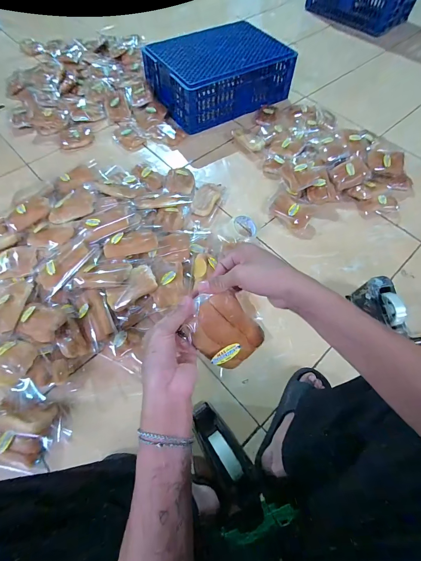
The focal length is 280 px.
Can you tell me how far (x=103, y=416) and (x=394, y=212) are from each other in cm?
110.6

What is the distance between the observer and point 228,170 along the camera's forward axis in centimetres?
108.8

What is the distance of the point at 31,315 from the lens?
2.260 feet

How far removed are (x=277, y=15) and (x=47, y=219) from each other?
2199 millimetres

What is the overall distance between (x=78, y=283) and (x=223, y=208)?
551 mm

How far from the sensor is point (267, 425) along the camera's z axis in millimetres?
665

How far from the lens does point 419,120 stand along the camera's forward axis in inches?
48.16

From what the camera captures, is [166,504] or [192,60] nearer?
[166,504]

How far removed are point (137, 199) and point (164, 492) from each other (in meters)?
0.806

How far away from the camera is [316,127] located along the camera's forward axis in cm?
116.6

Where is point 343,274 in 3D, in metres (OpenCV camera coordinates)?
(0.403, -0.018, 0.841)

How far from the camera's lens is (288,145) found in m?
1.082

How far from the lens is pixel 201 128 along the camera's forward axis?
45.80 inches

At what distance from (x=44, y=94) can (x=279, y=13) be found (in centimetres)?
174.2

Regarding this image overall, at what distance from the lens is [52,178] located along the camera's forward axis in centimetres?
100.7

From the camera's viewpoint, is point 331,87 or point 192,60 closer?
point 192,60

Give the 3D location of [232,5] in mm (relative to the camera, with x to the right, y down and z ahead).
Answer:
(155, -1929, 1949)

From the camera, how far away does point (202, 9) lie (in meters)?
1.931

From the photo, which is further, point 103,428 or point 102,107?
point 102,107

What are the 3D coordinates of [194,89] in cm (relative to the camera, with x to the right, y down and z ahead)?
(-6.1, -72.7, 105.4)

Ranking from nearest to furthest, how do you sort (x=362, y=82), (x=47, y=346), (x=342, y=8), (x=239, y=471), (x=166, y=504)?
1. (x=166, y=504)
2. (x=239, y=471)
3. (x=47, y=346)
4. (x=362, y=82)
5. (x=342, y=8)

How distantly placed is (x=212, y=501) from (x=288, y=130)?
1268 millimetres

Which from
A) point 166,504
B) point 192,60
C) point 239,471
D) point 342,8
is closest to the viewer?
point 166,504
